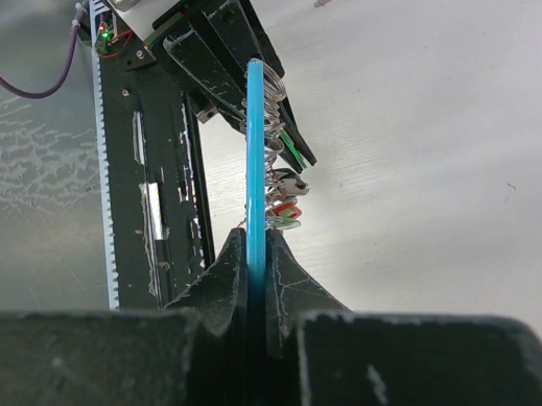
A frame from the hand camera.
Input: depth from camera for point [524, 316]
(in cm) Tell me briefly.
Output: The distance between the lens and point [524, 316] is 36.5 cm.
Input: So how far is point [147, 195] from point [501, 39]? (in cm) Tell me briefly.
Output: Point [147, 195] and point [501, 39] are 42.0 cm apart.
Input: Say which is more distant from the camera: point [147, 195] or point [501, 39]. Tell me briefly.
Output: Of point [147, 195] and point [501, 39], the camera is farther from point [147, 195].
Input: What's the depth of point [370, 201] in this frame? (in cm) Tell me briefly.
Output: Relative to the camera, point [370, 201] sits at a depth of 41.8 cm.
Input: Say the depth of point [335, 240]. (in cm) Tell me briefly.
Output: Point [335, 240] appears at a camera distance of 42.1 cm.
